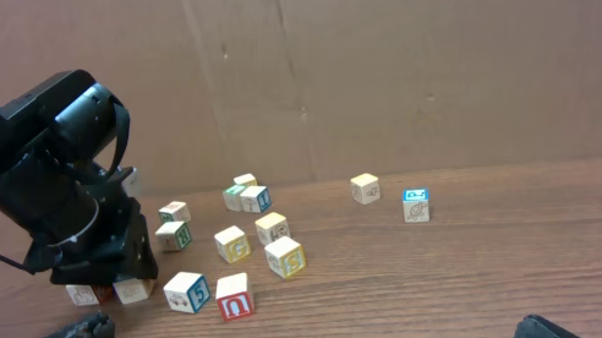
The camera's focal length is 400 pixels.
Which way, leftward or rightward in the camera's view, must the cream cube at [285, 256] be slid to knock into the blue-faced cube at [416, 195]?
1. leftward 2. rightward
2. rightward
In the image, which direction should the cream cube at [285, 256] be nudged to increase its distance from the blue-faced cube at [416, 195], right or left?
1. left 2. right
1. left
If the photo is trimmed a little at a time from the top, which of the blue-faced cube at [416, 195] or the cream cube at [285, 256] gets cut off first?
1. the cream cube 2. the blue-faced cube
2. the blue-faced cube
